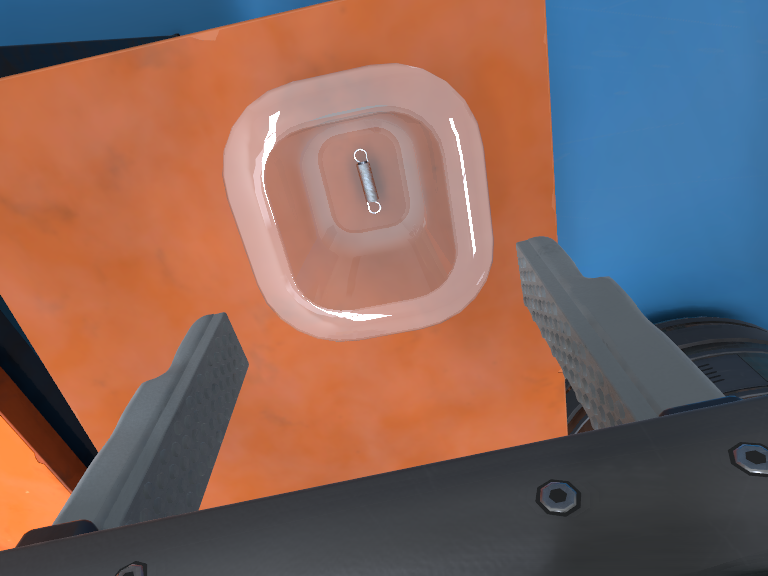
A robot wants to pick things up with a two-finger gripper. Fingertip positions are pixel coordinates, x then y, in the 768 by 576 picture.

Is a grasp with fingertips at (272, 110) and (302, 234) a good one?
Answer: No

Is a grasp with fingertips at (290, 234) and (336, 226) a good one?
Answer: No

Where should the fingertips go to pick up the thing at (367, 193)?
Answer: [[338, 186], [397, 171]]

